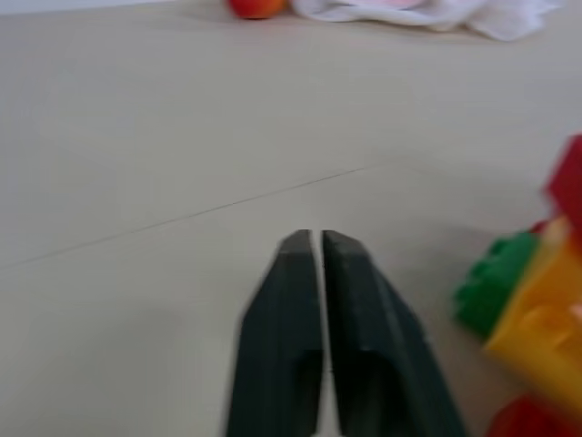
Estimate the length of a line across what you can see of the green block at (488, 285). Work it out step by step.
Actual span ≈ 3.6 cm
Edge pixels: (467, 325), (515, 234)
Apparent span = sqrt((515 - 467)^2 + (325 - 234)^2) = 103 px
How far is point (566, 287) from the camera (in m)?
0.095
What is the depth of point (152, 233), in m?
0.164
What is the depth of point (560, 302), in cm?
9.5
